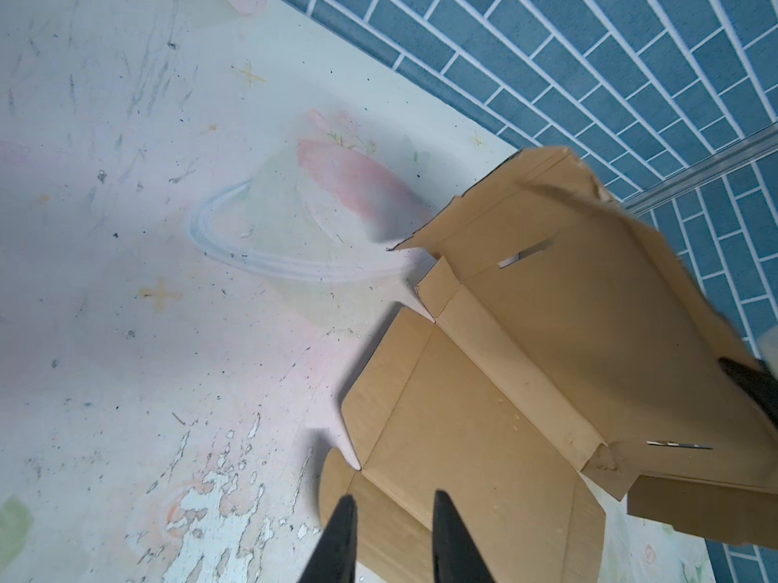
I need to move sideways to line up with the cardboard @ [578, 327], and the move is 180 mm right.
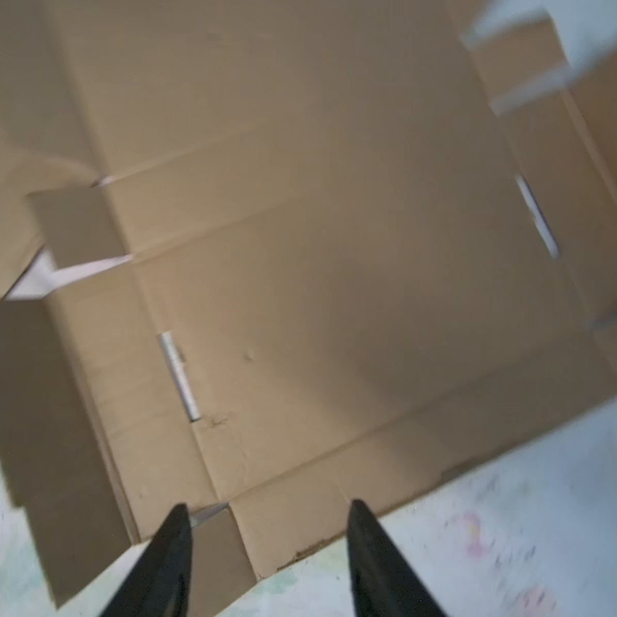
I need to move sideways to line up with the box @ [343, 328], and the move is 56 mm right.
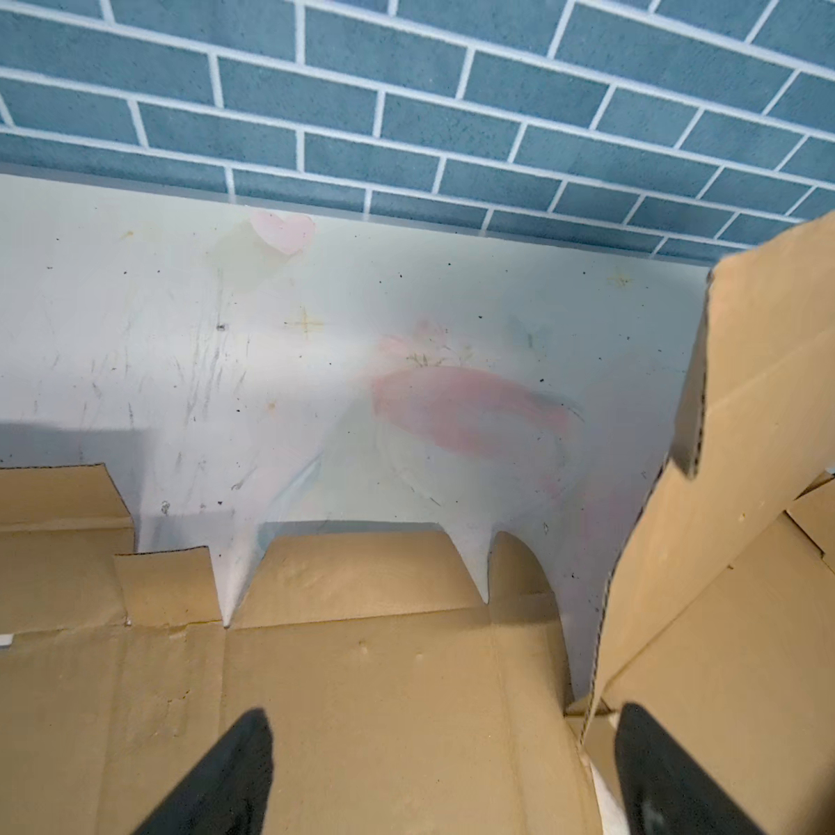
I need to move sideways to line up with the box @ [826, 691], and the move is 293 mm right.
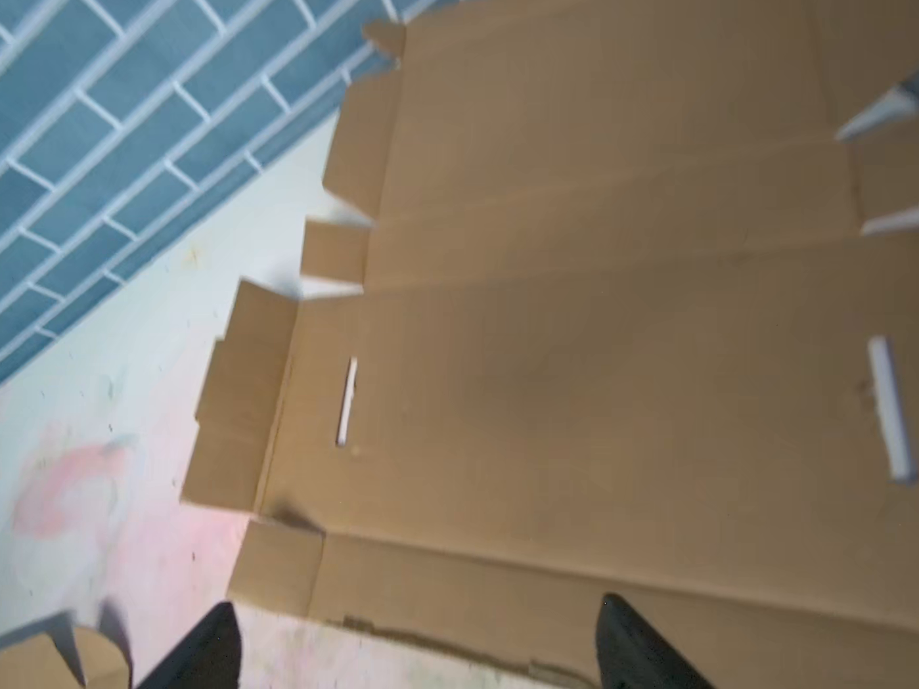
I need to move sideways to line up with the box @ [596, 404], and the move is 101 mm right.
